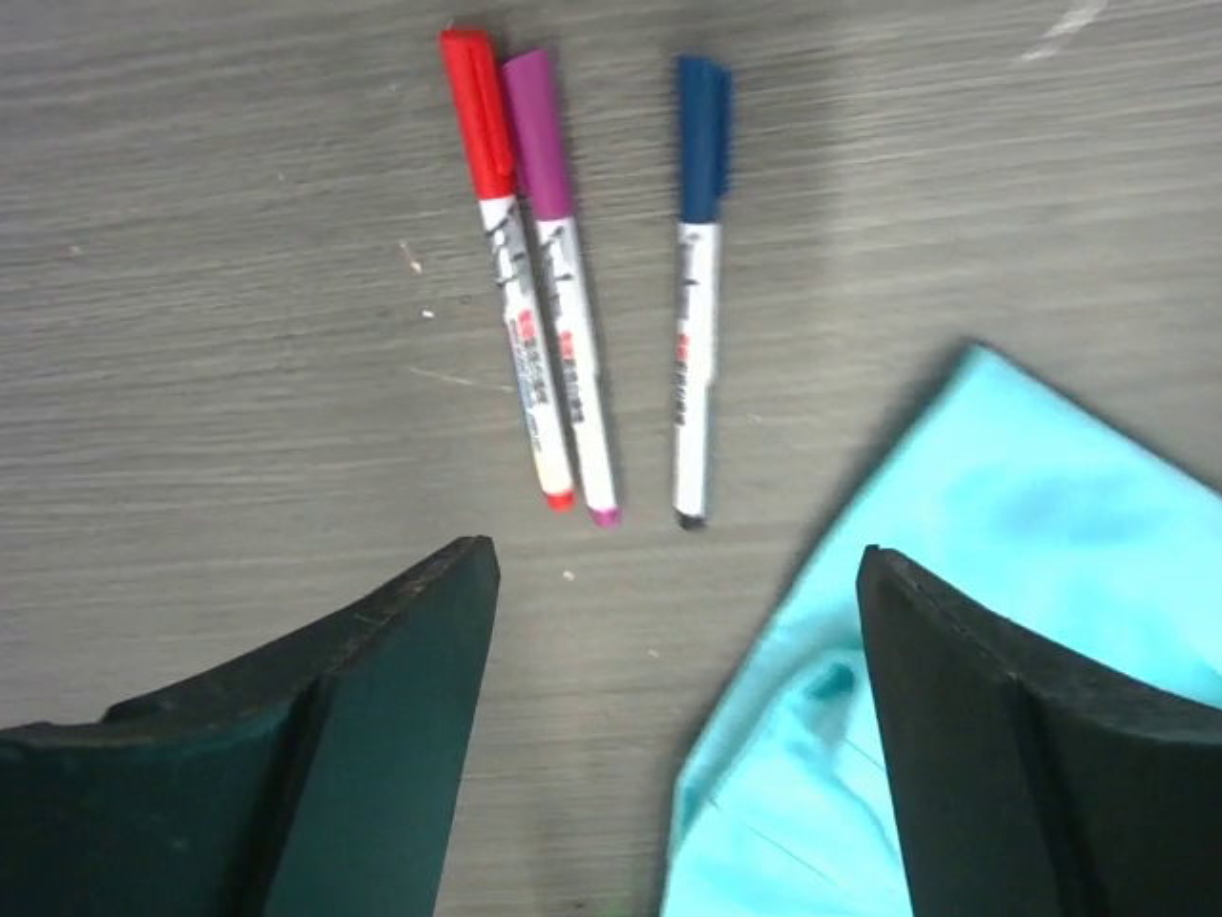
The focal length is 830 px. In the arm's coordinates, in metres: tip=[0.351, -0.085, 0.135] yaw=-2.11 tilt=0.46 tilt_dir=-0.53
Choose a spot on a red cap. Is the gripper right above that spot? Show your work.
Red cap: pixel (463, 42)
Spot straight below the gripper: (678, 379)
Offset right in the picture ≈ -0.053 m
Offset up in the picture ≈ 0.091 m
Picture right, in the arm's axes = (cos(yaw), sin(yaw)) = (cos(-2.11), sin(-2.11)) = (-0.513, -0.858)
Picture up, in the arm's axes = (-sin(yaw), cos(yaw)) = (0.858, -0.513)
Move = offset right × picture right + offset up × picture up = -0.053 × (-0.513, -0.858) + 0.091 × (0.858, -0.513) = (0.105, -0.001) m
Target = tip + move = (0.351, -0.085) + (0.105, -0.001) = (0.456, -0.086) m
Length of the move = √(0.105² + (-0.001)²) = 0.105 m
Lined up (within 0.02 m)? 0.105 ≥ 0.02, so no
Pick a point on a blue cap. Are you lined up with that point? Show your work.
Blue cap: pixel (705, 77)
Spot straight below the gripper: (678, 379)
Offset right in the picture ≈ 0.007 m
Offset up in the picture ≈ 0.082 m
Picture right, in the arm's axes = (cos(yaw), sin(yaw)) = (cos(-2.11), sin(-2.11)) = (-0.513, -0.858)
Picture up, in the arm's axes = (-sin(yaw), cos(yaw)) = (0.858, -0.513)
Move = offset right × picture right + offset up × picture up = 0.007 × (-0.513, -0.858) + 0.082 × (0.858, -0.513) = (0.067, -0.048) m
Target = tip + move = (0.351, -0.085) + (0.067, -0.048) = (0.418, -0.133) m
Length of the move = √(0.067² + (-0.048)²) = 0.082 m
Lined up (within 0.02 m)? 0.082 ≥ 0.02, so no
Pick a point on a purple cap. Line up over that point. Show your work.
Purple cap: pixel (531, 77)
Spot straight below the gripper: (678, 379)
Offset right in the picture ≈ -0.036 m
Offset up in the picture ≈ 0.082 m
Picture right, in the arm's axes = (cos(yaw), sin(yaw)) = (cos(-2.11), sin(-2.11)) = (-0.513, -0.858)
Picture up, in the arm's axes = (-sin(yaw), cos(yaw)) = (0.858, -0.513)
Move = offset right × picture right + offset up × picture up = -0.036 × (-0.513, -0.858) + 0.082 × (0.858, -0.513) = (0.089, -0.011) m
Target = tip + move = (0.351, -0.085) + (0.089, -0.011) = (0.440, -0.096) m
Length of the move = √(0.089² + (-0.011)²) = 0.090 m
Lined up before moving (within 0.02 m)? 0.090 ≥ 0.02, so no
